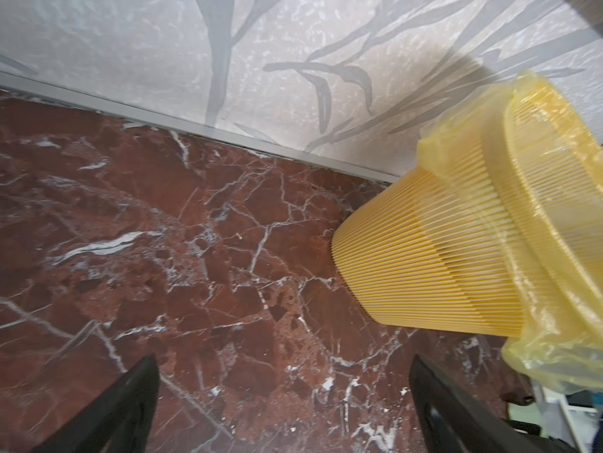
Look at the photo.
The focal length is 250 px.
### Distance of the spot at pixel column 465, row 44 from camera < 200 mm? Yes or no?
no

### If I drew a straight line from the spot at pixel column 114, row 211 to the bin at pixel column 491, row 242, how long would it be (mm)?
around 443 mm

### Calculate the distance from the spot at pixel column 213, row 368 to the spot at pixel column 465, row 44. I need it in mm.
around 543 mm

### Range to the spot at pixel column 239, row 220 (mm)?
around 413 mm

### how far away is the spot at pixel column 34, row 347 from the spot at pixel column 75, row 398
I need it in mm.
around 69 mm

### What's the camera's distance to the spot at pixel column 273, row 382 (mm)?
around 363 mm

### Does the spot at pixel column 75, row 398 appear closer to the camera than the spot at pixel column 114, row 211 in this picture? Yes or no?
yes

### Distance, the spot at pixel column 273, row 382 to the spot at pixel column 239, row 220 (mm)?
around 233 mm

